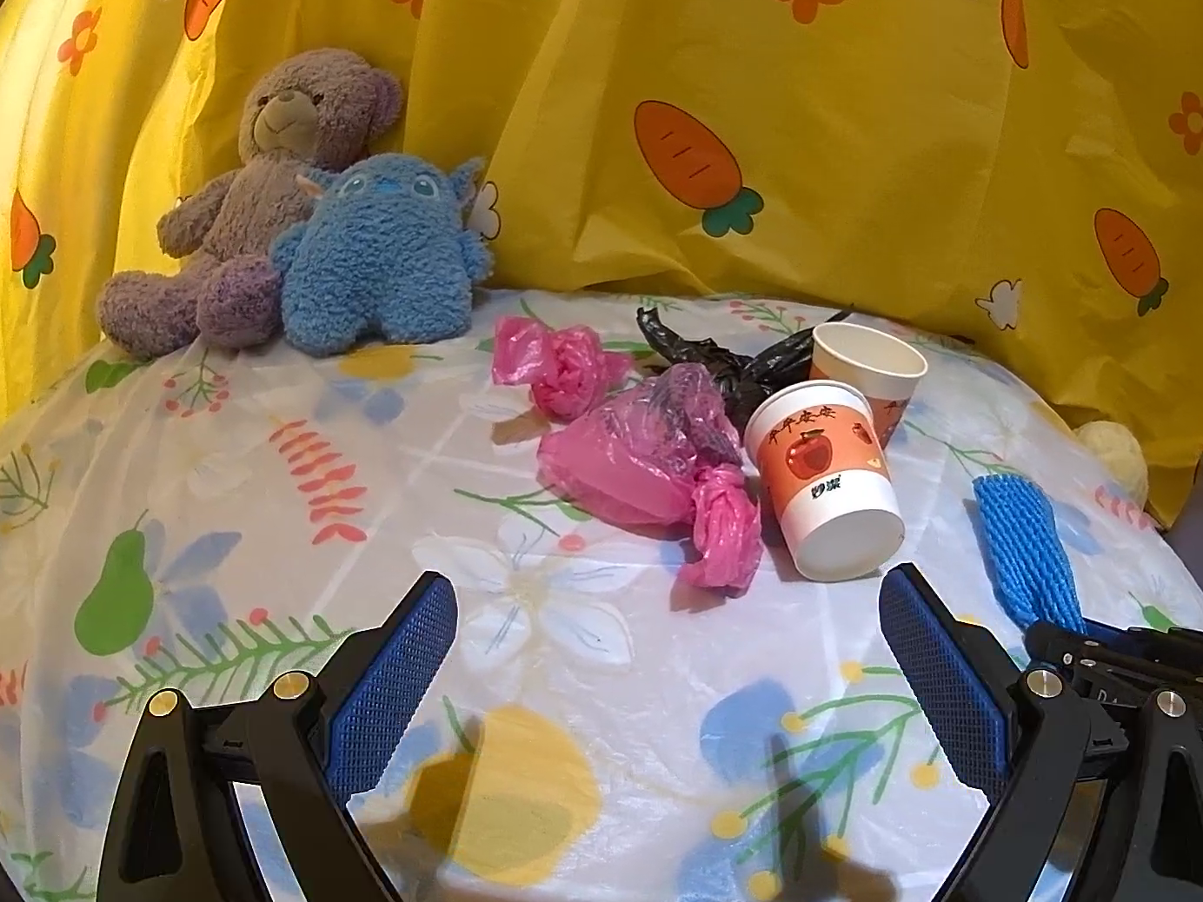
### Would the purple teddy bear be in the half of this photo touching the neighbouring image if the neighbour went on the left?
Yes

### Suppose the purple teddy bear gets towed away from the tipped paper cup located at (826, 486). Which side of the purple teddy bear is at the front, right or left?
Left

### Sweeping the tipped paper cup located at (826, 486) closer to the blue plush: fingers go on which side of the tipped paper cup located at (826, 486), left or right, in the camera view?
Right

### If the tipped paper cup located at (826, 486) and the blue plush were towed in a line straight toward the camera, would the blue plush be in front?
No

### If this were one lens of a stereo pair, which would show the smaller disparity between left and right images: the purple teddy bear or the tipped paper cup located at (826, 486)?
The purple teddy bear

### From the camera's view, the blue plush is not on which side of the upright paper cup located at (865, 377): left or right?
Right

